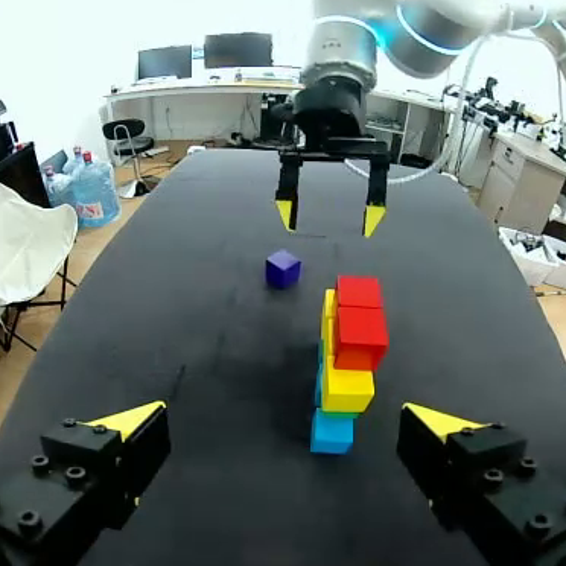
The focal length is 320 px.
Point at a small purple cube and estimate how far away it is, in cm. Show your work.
Position in the image: (283, 268)
Endpoints: (283, 250), (283, 288)
Size in pixels = 288 - 250 = 38 px
Actual size: about 4.7 cm
Distance from the camera = focal length * actual size / size in pixels = 320 * 4.7 / 38 = 39.6 cm
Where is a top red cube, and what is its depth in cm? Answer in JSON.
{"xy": [353, 291], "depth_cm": 22.3}
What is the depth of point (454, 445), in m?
0.067
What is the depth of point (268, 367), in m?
0.311
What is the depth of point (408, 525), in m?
0.196
